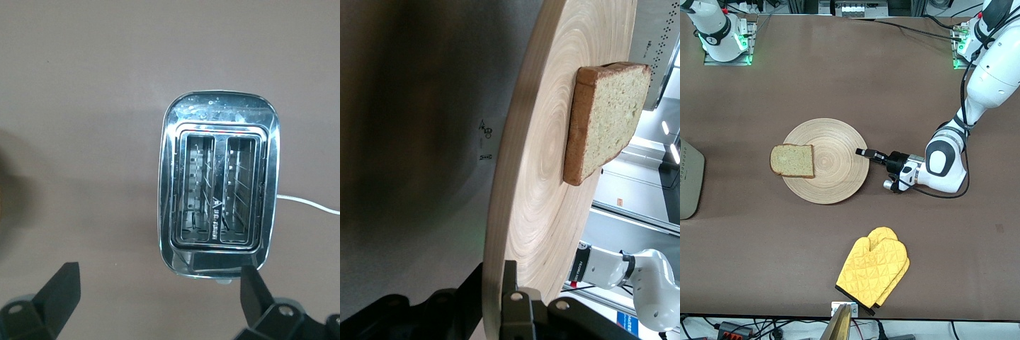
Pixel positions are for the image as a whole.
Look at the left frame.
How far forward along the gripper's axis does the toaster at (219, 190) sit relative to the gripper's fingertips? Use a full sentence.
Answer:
The forward distance from the fingertips along the gripper's pointing direction to the toaster at (219, 190) is 0.197 m.
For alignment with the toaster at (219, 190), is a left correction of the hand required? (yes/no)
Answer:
No.
